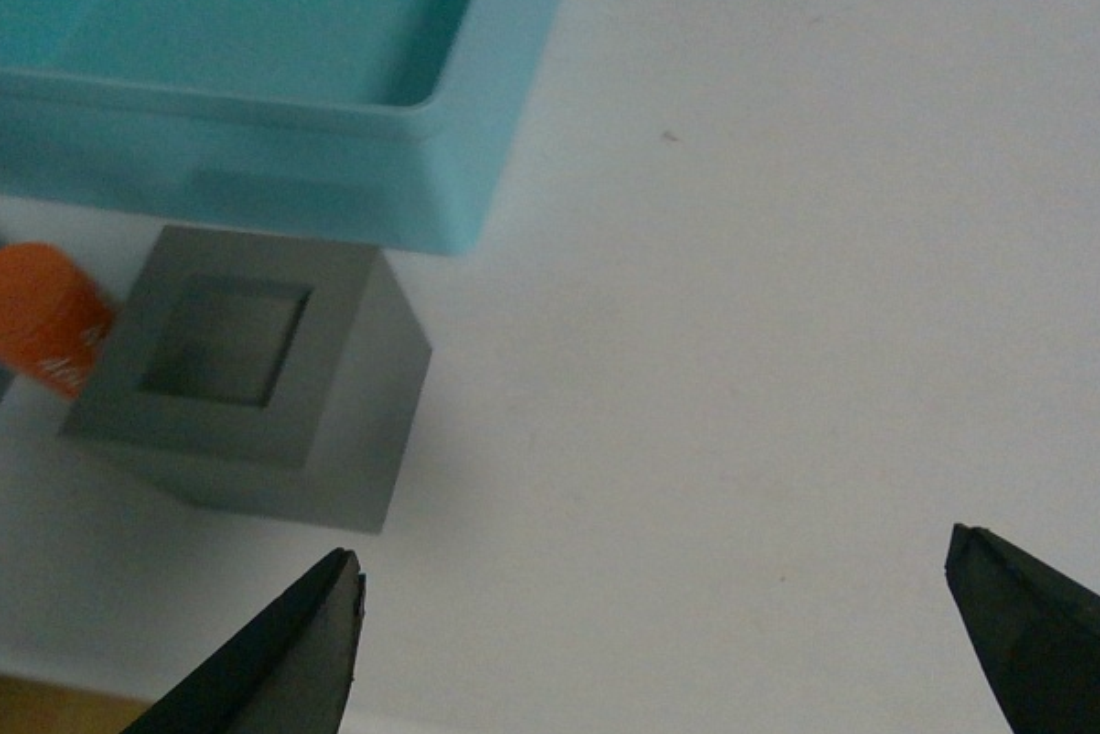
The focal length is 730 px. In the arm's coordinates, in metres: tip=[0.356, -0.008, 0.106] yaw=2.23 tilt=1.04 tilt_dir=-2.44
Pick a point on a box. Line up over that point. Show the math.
Box: at (253, 387)
Going straight down, the gripper lands at: (618, 708)
Offset right in the image ≈ -0.128 m
Offset up in the image ≈ 0.097 m
Image right, in the arm's axes = (cos(yaw), sin(yaw)) = (cos(2.23), sin(2.23)) = (-0.612, 0.790)
Image up, in the arm's axes = (-sin(yaw), cos(yaw)) = (-0.790, -0.612)
Move = offset right × image right + offset up × image up = -0.128 × (-0.612, 0.790) + 0.097 × (-0.790, -0.612) = (0.002, -0.160) m
Goal = tip + move = (0.356, -0.008) + (0.002, -0.160) = (0.358, -0.168) m
Length of the move = √(0.002² + (-0.160)²) = 0.160 m
Already lined up (within 0.02 m)? 0.160 ≥ 0.02, so no
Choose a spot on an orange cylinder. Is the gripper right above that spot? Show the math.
Orange cylinder: at (44, 317)
Going straight down, the gripper lands at: (618, 708)
Offset right in the image ≈ -0.211 m
Offset up in the image ≈ 0.123 m
Image right, in the arm's axes = (cos(yaw), sin(yaw)) = (cos(2.23), sin(2.23)) = (-0.612, 0.790)
Image up, in the arm's axes = (-sin(yaw), cos(yaw)) = (-0.790, -0.612)
Move = offset right × image right + offset up × image up = -0.211 × (-0.612, 0.790) + 0.123 × (-0.790, -0.612) = (0.032, -0.242) m
Goal = tip + move = (0.356, -0.008) + (0.032, -0.242) = (0.388, -0.250) m
Length of the move = √(0.032² + (-0.242)²) = 0.244 m
Lined up (within 0.02 m)? 0.244 ≥ 0.02, so no
